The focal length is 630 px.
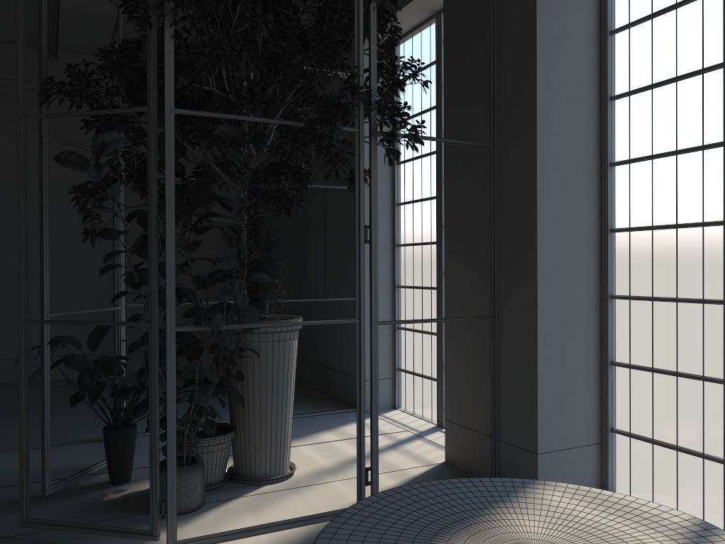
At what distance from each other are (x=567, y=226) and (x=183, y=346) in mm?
2522

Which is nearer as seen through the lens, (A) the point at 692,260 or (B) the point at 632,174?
(A) the point at 692,260

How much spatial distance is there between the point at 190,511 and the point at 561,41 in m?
3.62

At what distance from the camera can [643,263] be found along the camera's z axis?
3.78 m

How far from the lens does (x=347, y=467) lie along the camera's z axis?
179 inches

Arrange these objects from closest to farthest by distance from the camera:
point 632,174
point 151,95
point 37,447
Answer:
point 151,95, point 632,174, point 37,447

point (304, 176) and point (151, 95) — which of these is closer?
point (151, 95)

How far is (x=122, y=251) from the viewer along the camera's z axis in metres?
4.36

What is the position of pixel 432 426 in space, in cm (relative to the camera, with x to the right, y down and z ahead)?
(64, 141, 574)

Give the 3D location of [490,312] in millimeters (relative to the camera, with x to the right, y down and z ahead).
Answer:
(855, 267, 4199)

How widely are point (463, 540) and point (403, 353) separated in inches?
153

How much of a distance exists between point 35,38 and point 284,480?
663cm

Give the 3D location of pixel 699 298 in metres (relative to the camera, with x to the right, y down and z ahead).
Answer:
(1.86, 0.15, 3.46)

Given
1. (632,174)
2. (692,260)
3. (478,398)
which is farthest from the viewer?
(478,398)

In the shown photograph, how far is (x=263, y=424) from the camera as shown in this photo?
421 cm

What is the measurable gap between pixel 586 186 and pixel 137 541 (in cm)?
333

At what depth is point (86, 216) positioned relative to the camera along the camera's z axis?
403 cm

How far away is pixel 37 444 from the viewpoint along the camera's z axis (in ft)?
17.0

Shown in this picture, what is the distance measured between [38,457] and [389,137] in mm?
3618

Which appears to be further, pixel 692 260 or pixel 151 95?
pixel 692 260

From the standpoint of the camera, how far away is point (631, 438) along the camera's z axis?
386 cm

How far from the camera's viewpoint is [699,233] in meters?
3.46

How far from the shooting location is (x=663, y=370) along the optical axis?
366 cm
